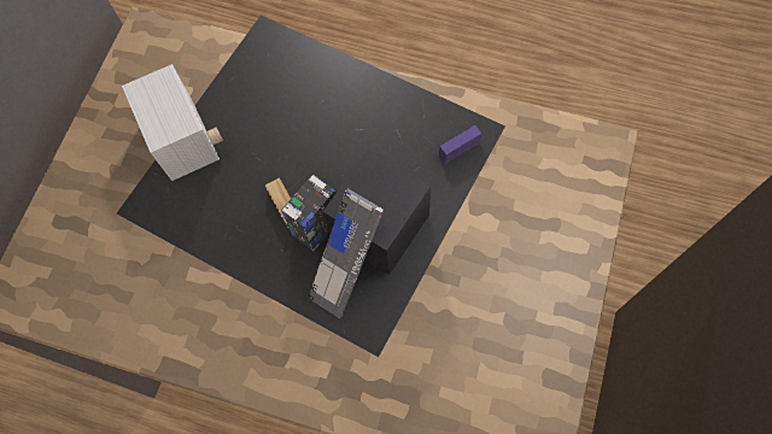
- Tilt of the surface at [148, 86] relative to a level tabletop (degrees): 0
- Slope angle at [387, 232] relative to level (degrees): 0
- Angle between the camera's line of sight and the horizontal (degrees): 69
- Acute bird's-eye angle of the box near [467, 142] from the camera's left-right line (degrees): 33
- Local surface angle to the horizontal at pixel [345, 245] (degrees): 53
